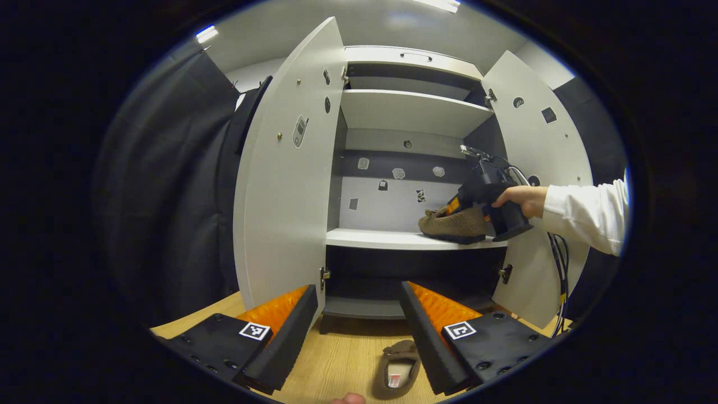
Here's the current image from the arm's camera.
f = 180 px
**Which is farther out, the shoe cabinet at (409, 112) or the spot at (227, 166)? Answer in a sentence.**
Of the shoe cabinet at (409, 112) and the spot at (227, 166), the camera is farther from the spot at (227, 166).

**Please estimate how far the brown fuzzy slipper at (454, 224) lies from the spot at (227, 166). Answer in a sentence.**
Measured in 3D, the distance from the brown fuzzy slipper at (454, 224) to the spot at (227, 166) is 104.2 centimeters.

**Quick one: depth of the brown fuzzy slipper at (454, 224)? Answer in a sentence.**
The distance from the camera to the brown fuzzy slipper at (454, 224) is 37.4 centimeters.

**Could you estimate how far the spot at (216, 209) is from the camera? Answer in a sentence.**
From where the picture was taken, the spot at (216, 209) is about 72.8 centimeters away.

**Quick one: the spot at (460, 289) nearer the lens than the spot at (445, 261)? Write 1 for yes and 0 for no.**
1

